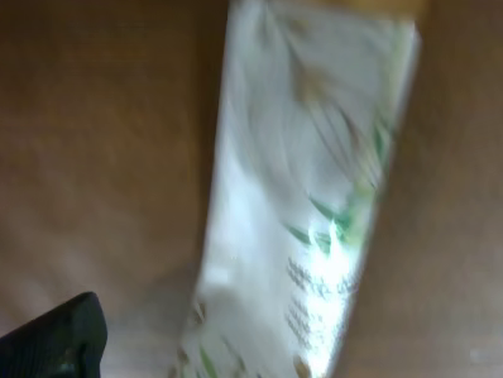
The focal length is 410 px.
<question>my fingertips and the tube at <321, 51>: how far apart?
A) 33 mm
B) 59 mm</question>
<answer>B</answer>
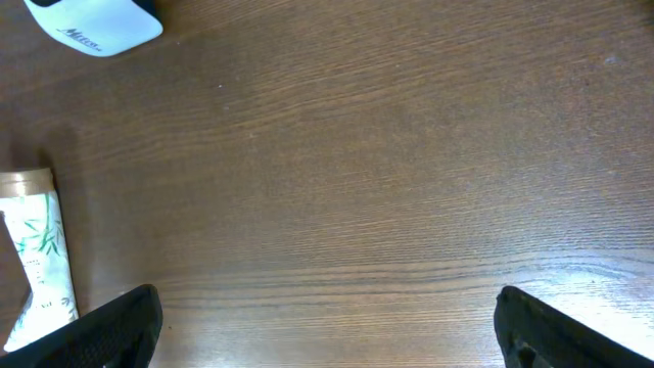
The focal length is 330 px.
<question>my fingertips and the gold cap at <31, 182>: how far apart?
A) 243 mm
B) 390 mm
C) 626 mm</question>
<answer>B</answer>
